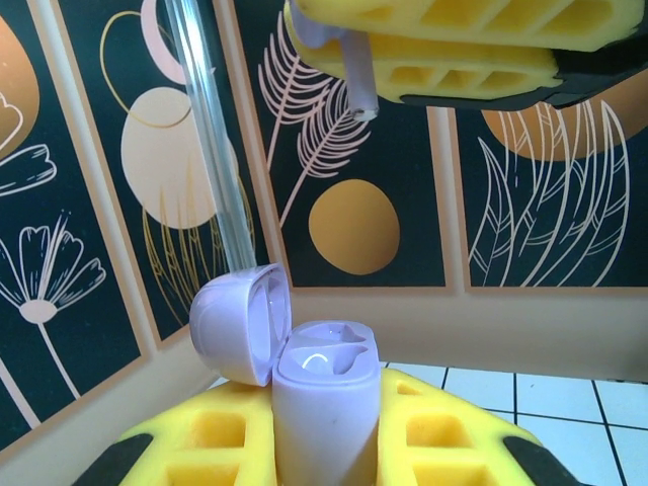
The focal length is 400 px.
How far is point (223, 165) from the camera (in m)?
0.791
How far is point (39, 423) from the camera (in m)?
0.498
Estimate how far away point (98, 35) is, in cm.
59.3
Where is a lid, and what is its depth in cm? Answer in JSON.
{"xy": [239, 314], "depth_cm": 7.2}
